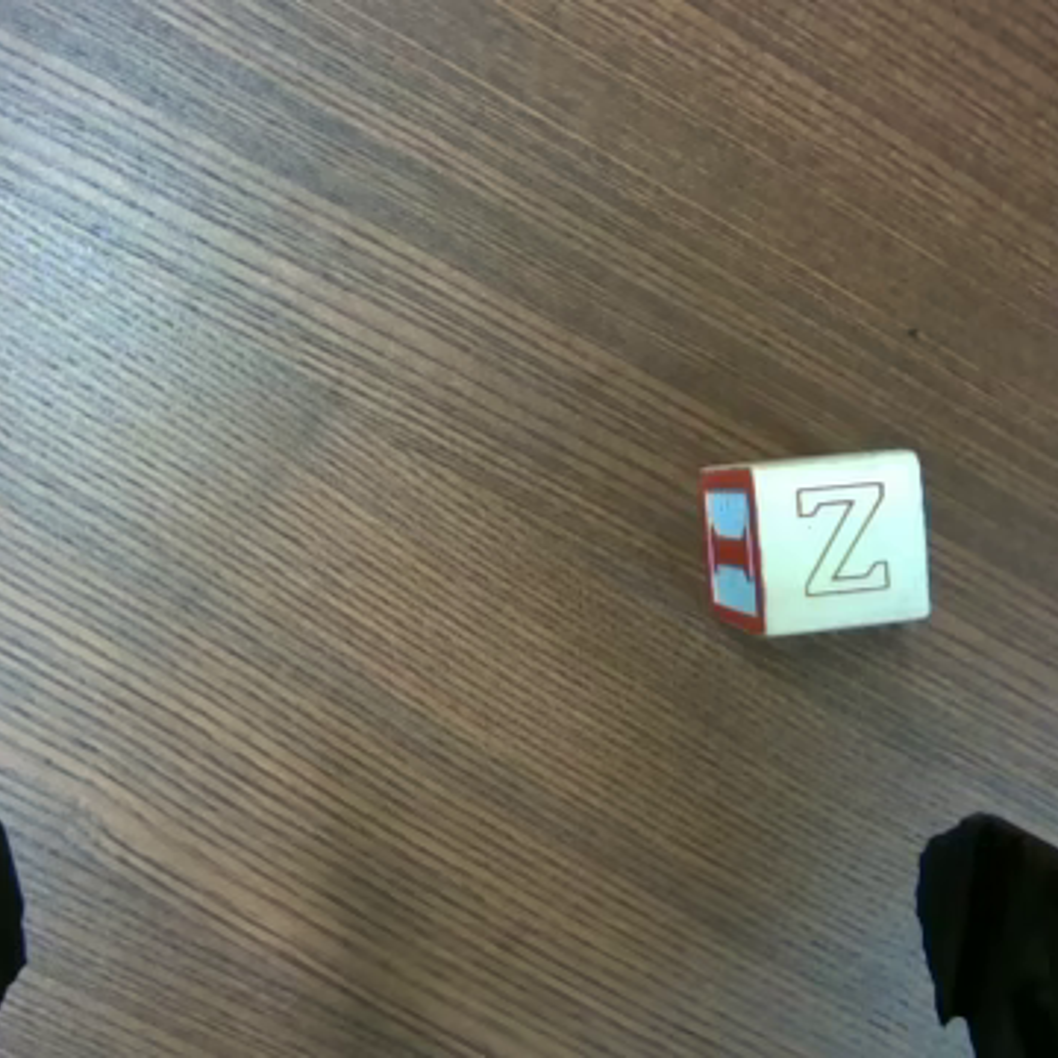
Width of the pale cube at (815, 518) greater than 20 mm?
yes
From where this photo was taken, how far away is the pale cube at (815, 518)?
around 16.3 cm
